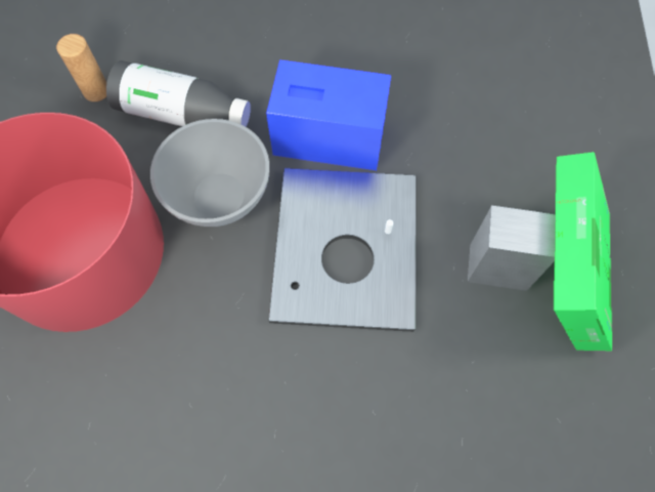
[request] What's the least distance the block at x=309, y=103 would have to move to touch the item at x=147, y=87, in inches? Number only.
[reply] 1.3
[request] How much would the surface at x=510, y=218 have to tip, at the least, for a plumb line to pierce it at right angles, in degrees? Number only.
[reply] 0
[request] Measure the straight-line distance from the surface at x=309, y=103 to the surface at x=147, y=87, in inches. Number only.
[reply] 6.9
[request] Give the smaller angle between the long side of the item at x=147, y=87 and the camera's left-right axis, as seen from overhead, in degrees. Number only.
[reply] 16
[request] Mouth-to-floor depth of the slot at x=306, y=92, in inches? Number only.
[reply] 0.2
